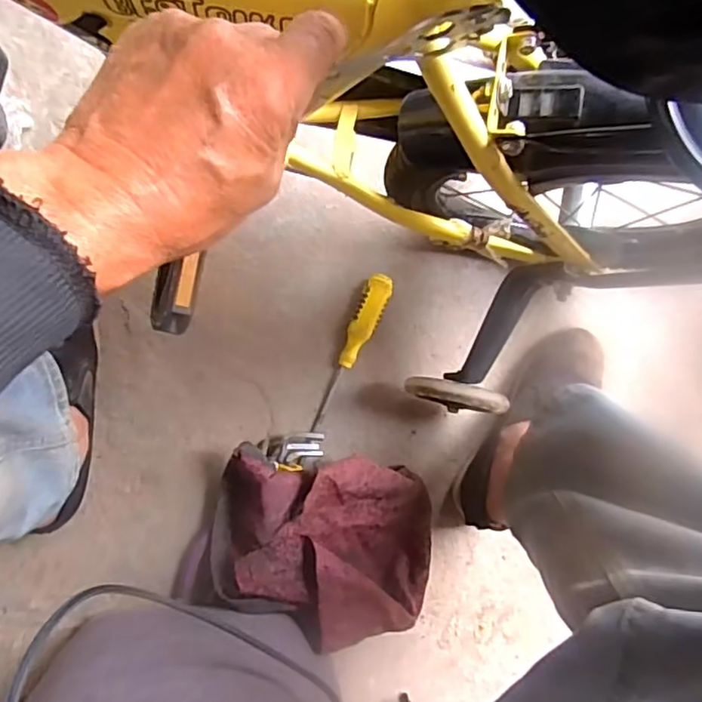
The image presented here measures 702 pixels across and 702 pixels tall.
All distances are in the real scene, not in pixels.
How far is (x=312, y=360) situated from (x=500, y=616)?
1.302 ft

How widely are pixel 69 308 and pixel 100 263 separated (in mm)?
18

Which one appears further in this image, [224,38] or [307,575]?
[307,575]

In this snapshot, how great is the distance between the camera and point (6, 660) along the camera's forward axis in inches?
25.27

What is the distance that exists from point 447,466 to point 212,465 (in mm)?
273

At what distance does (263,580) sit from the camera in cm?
61.2

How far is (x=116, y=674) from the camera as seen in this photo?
1.667ft

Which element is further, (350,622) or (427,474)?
(427,474)

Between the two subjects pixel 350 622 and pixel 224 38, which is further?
pixel 350 622

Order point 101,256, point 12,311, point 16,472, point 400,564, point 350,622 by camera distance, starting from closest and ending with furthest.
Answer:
point 12,311 < point 101,256 < point 16,472 < point 350,622 < point 400,564

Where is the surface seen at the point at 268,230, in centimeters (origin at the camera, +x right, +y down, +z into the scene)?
(-9.1, -13.2, 65.9)

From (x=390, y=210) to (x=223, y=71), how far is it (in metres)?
0.288

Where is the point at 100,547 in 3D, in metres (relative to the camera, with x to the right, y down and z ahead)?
(-0.274, 0.215, 0.656)

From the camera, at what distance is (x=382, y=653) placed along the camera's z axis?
28.30 inches

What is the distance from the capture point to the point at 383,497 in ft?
2.105

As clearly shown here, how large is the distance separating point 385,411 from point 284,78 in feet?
1.681

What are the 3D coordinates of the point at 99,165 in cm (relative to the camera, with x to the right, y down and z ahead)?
(-8.6, -6.3, 20.4)

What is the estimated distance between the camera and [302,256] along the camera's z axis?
0.668m

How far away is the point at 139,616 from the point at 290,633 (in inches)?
5.97

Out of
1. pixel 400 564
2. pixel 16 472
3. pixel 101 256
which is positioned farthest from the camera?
pixel 400 564

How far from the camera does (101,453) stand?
646 mm

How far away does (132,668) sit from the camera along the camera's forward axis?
51.5 centimetres

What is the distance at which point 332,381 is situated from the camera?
0.677m
